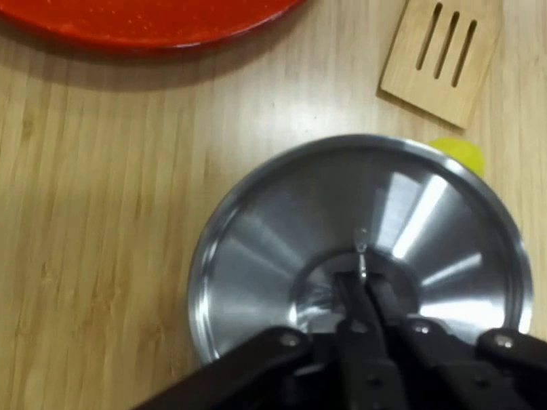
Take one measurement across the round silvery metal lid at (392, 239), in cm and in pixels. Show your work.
Real size ≈ 11.2 cm
Edge pixels: (193, 255), (517, 230)
Size in pixels = √((517 − 193)² + (255 − 230)²) = 325 px
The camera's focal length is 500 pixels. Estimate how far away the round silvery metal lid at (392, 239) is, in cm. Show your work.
Depth = focal length × real size / size in pixels = 500 × 11.2 / 325 = 17.2 cm
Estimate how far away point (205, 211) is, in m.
0.255
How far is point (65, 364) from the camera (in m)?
0.233
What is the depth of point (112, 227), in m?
0.245
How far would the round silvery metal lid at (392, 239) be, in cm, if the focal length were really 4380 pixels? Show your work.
Depth = focal length × real size / size in pixels = 4380 × 11.2 / 325 = 150.9 cm
